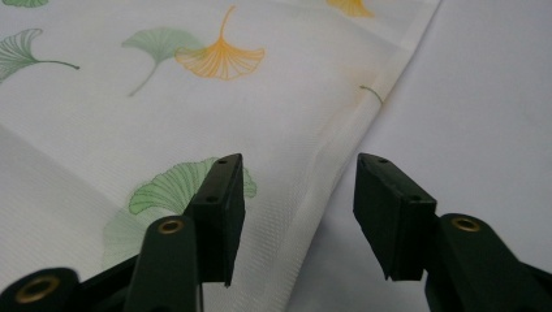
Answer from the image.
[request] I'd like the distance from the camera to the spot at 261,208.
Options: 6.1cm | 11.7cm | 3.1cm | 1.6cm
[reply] 11.7cm
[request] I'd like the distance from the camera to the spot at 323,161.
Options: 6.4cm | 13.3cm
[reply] 13.3cm
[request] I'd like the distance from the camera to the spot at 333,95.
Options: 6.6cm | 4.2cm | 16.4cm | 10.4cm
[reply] 16.4cm
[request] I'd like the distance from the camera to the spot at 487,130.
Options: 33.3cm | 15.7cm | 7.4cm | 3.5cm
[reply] 15.7cm
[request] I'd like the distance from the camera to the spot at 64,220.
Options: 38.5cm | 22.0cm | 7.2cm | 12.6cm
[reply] 12.6cm
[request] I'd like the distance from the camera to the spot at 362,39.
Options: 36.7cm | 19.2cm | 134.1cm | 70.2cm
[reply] 19.2cm
